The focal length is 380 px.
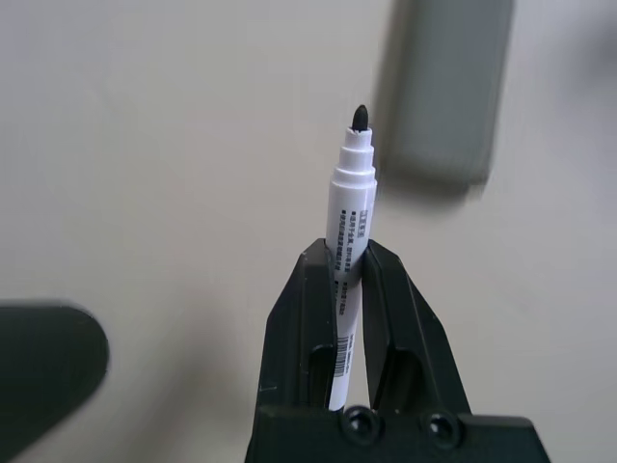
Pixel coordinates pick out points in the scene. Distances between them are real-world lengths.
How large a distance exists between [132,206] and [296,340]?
16.7 cm

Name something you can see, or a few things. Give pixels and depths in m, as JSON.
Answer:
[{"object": "white marker", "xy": [350, 208], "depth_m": 0.110}]

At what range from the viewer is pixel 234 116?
8.84 inches

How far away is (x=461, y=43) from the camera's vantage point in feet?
0.68

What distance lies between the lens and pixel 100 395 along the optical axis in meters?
0.20

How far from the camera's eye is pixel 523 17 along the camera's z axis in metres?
0.25

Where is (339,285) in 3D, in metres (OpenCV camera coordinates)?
(0.010, 0.017, 0.123)

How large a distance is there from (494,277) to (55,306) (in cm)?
24.9

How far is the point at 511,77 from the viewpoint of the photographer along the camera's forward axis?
240 mm

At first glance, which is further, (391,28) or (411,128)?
(391,28)

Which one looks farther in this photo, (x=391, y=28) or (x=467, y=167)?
(x=391, y=28)

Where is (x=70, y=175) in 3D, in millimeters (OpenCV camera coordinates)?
(-134, -34, 213)

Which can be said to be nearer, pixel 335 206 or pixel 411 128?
pixel 335 206

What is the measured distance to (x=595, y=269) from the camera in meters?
0.23

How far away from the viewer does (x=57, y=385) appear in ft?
0.65

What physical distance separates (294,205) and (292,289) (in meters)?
0.12

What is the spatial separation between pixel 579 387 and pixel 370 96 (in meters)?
0.21

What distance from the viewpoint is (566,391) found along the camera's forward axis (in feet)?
0.72
